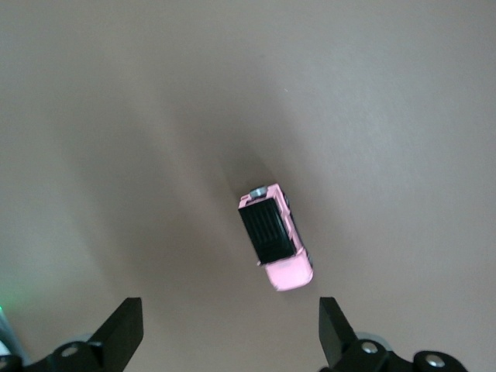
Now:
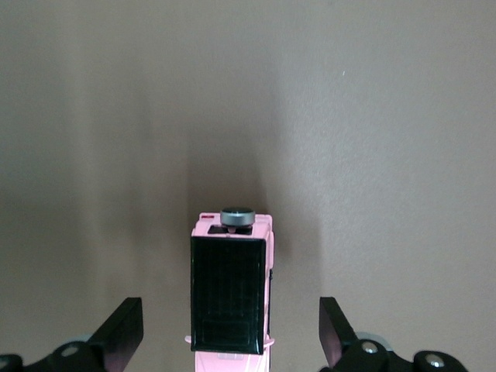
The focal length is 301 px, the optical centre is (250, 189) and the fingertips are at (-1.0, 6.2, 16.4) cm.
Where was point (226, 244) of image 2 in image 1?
[254, 206]
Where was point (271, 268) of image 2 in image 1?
[289, 210]
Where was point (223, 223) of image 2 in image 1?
[252, 197]
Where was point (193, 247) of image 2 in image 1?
[243, 212]
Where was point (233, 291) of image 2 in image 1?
[267, 227]
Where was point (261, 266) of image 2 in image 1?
[277, 210]
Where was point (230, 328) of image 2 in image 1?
[274, 247]
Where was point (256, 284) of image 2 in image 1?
[277, 219]
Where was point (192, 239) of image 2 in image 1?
[241, 209]
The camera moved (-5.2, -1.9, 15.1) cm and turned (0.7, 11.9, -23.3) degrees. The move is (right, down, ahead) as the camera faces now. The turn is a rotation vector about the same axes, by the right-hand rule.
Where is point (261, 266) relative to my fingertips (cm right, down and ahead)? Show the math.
Match in image 1: (277, 210)
Lens distortion: small
Without the rotation = (277, 210) rotated by (-0.7, -11.9, 23.3) degrees = (205, 210)
Parallax in x = 205 − 261 = -56 px
Pixels from centre = 205 − 250 = -45 px
Depth = (focal length × move right − pixels from centre × move ahead) / parallax = (301 × (-5.2) − (-45) × 15.1) / (-56) = (-1565.2 − (-679.5)) / (-56) = -885.7 / (-56) = 15.8 cm
Right of the camera = (x − centre x) × depth / focal length = (261 − 250) × 15.8 / 301 = 0.6 cm
Down from the camera = (y − centre y) × depth / focal length = (266 − 189) × 15.8 / 301 = 4.0 cm
Offset = (right, down, depth) − fingertips = (0.6, 4.0, 15.8) − (-1.0, 6.2, 16.4) = (1.6, -2.2, -0.6) cm
Would closing now pinch that exact spot? no
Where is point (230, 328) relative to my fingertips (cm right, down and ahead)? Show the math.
Match in image 1: (274, 247)
Lens distortion: small
Without the rotation = (274, 247) rotated by (-0.7, -11.9, 23.3) degrees = (187, 244)
Parallax in y = 244 − 328 = -84 px
Pixels from centre = 244 − 189 = 55 px
Depth = (focal length × move down − pixels from centre × move ahead) / parallax = (301 × (-1.9) − 55 × 15.1) / (-84) = (-571.9 − 830.5) / (-84) = -1402.4 / (-84) = 16.7 cm
Right of the camera = (x − centre x) × depth / focal length = (230 − 250) × 16.7 / 301 = -1.1 cm
Down from the camera = (y − centre y) × depth / focal length = (328 − 189) × 16.7 / 301 = 7.7 cm
Offset = (right, down, depth) − fingertips = (-1.1, 7.7, 16.7) − (-1.0, 6.2, 16.4) = (-0.1, 1.5, 0.3) cm
Would closing now pinch that exact spot? maybe
